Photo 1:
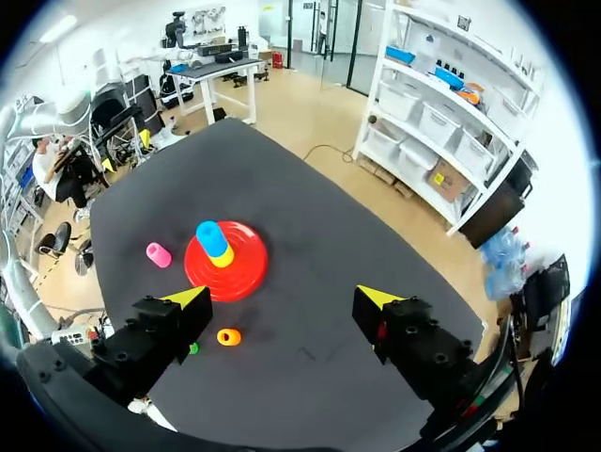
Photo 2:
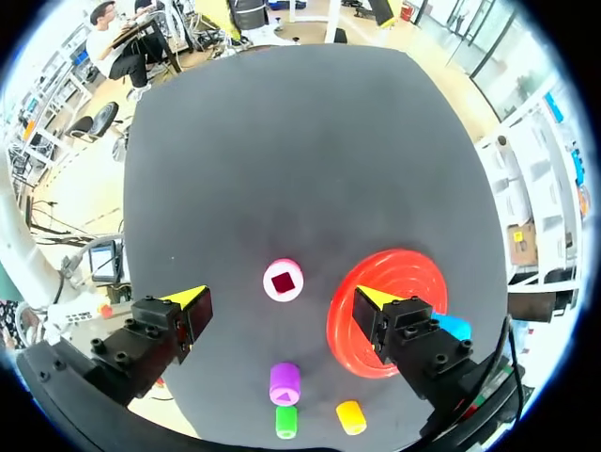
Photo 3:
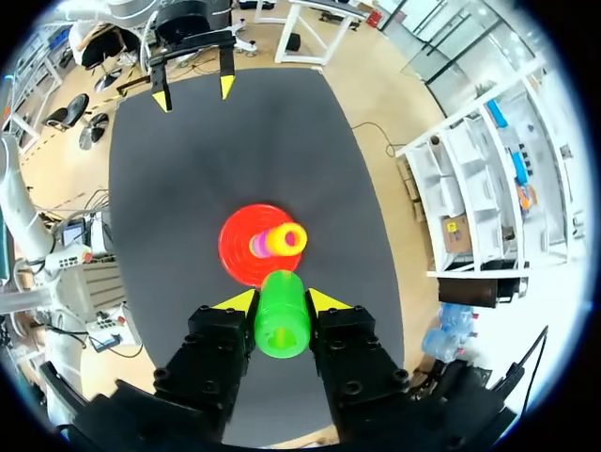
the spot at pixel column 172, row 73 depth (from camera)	120.5 centimetres
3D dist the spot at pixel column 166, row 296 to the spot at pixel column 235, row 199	26.5 centimetres
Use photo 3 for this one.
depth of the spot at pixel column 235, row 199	41.2 centimetres
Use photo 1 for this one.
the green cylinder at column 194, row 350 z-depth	27.7 centimetres
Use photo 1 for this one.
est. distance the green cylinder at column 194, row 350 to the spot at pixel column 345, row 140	197.2 centimetres
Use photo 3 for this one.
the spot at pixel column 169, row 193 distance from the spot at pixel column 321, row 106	47.0 centimetres
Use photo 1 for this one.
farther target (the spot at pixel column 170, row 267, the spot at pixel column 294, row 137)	the spot at pixel column 294, row 137
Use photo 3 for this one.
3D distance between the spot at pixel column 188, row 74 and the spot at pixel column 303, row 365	206.6 centimetres
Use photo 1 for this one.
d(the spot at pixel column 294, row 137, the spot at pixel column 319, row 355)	183.1 centimetres
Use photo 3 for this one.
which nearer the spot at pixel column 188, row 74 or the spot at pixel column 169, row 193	the spot at pixel column 169, row 193
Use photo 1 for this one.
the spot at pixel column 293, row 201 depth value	48.1 centimetres
